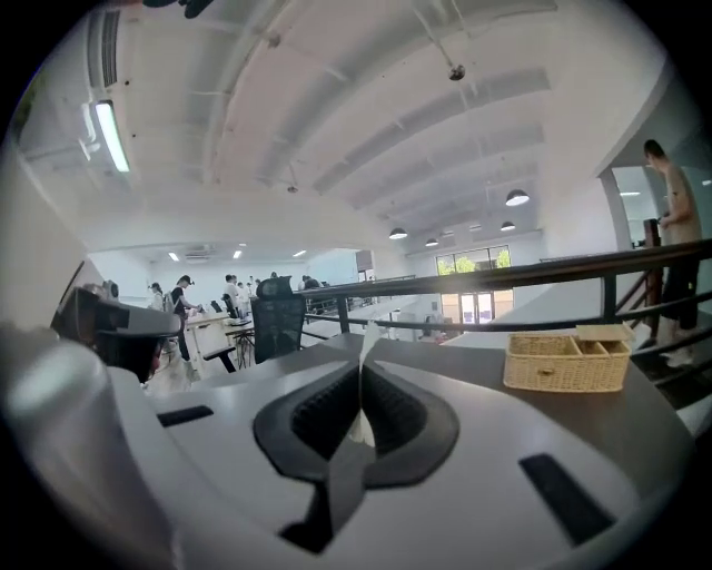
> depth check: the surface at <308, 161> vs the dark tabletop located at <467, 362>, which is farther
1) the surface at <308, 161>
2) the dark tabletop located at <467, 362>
1
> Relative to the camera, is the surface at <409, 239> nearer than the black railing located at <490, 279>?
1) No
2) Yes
1
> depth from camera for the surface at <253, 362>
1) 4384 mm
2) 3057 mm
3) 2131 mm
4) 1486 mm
3
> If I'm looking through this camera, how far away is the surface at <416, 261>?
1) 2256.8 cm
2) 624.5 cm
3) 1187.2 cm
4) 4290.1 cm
2
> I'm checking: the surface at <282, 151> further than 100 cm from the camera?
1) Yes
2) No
1
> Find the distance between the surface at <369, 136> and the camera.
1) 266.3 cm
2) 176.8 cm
1
